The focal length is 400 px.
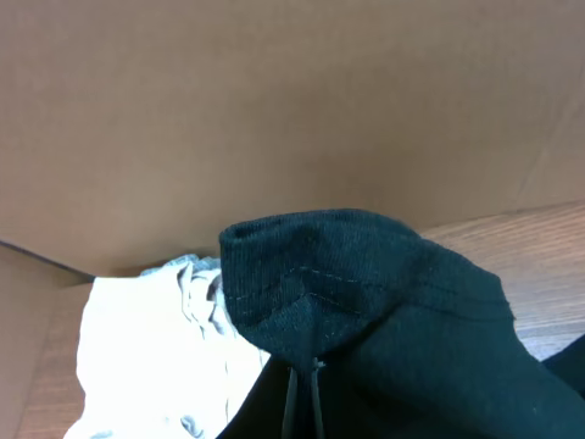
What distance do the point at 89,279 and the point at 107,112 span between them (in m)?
0.509

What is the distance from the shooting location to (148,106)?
32.5cm

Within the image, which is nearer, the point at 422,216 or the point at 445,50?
the point at 445,50

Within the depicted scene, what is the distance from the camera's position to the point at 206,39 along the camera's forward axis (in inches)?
10.66

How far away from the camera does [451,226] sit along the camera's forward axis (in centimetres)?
56.7

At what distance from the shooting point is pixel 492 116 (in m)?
0.361

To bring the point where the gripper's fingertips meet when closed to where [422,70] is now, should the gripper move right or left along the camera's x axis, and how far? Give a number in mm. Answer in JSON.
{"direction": "right", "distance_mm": 100}

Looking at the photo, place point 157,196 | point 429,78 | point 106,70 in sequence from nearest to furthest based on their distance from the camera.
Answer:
point 106,70 < point 429,78 < point 157,196

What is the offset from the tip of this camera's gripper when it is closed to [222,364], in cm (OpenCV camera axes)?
(-8.5, 13.9, 38.0)

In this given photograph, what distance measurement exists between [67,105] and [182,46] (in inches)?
4.52

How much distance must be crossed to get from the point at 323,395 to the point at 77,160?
39.3 cm

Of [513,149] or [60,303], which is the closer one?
[513,149]

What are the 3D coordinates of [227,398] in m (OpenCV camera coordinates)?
(-0.075, 0.207, 0.459)

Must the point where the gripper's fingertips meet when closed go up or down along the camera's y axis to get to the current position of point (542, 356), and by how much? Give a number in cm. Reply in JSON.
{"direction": "down", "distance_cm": 12.7}

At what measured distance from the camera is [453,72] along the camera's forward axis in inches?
12.18

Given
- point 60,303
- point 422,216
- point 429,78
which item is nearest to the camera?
point 429,78

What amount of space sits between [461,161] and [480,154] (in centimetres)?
2.1

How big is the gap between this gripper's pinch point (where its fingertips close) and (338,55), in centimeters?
24.9

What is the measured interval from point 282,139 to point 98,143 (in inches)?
6.60

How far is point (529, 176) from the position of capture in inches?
18.08

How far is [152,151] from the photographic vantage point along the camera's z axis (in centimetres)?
38.0

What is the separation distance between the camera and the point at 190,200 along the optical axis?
46.7cm

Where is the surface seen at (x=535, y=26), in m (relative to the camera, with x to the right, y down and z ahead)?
(0.174, -0.138, 0.275)

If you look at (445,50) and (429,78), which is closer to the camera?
(445,50)

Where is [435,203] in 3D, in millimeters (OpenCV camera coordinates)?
(185, -21, 505)

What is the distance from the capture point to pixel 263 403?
0.210 ft

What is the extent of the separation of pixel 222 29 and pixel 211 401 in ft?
1.285
